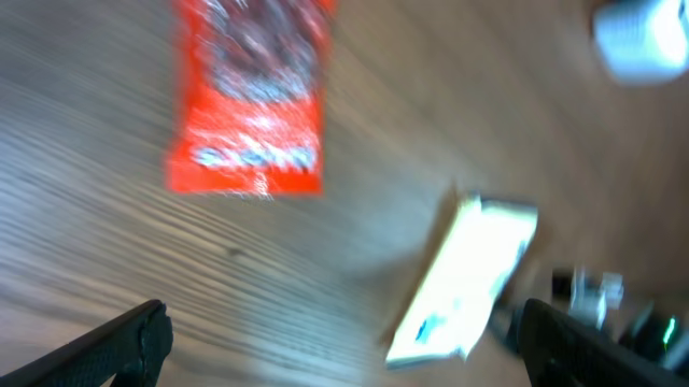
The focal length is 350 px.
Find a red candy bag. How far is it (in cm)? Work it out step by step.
Position in the image: (254, 41)
Edge pixels: (184, 90), (320, 101)
Apparent size = sqrt((320 - 184)**2 + (101 - 90)**2) = 136 px
Physical size ~ 9.1 cm
Depth = focal length * physical size / apparent size = 350 * 9.1 / 136 = 23.4 cm
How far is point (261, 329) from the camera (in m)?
0.337
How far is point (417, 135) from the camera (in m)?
0.328
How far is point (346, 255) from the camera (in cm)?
34.5
